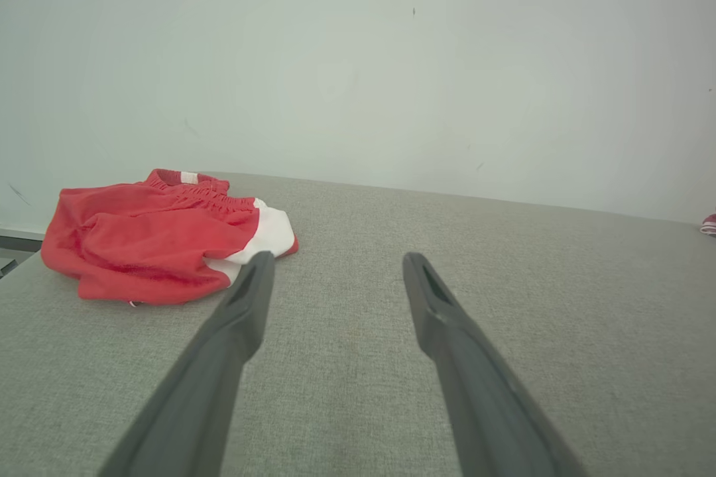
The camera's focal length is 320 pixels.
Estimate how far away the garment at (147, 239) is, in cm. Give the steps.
Actual size ~ 20.7 cm
Edges: (44, 262), (282, 211)
Size in pixels = sqrt((282 - 44)**2 + (262 - 211)**2) = 243 px
Distance = focal length * actual size / size in pixels = 320 * 20.7 / 243 = 27.3 cm
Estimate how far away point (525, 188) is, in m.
0.66
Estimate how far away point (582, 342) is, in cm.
24.0
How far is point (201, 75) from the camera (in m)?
0.60
